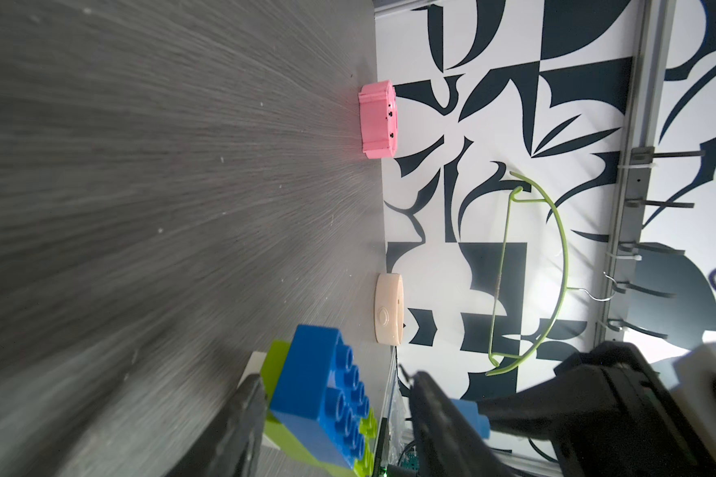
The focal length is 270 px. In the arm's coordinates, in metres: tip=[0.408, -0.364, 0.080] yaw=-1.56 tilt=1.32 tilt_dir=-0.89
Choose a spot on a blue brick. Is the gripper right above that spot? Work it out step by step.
Blue brick: pixel (318, 402)
Where the gripper would land: (200, 373)
Error right in the image ≈ -0.010 m (as if seen from straight overhead; perspective puts the point's pixel right of the landing spot)
Error up in the image ≈ -0.001 m
Image right, in the arm's axes = (cos(yaw), sin(yaw)) = (cos(-1.56), sin(-1.56)) = (0.011, -1.000)
Image up, in the arm's axes = (-sin(yaw), cos(yaw)) = (1.000, 0.011)
Move = error right * image right + error up * image up = -0.010 * (0.011, -1.000) + (-0.001) * (1.000, 0.011) = (-0.001, 0.010) m
Target = tip + move = (0.408, -0.364) + (-0.001, 0.010) = (0.407, -0.354) m
Length of the move = sqrt((-0.001)^2 + 0.010^2) = 0.010 m
Lined up (within 0.02 m)? 0.010 < 0.02, so yes
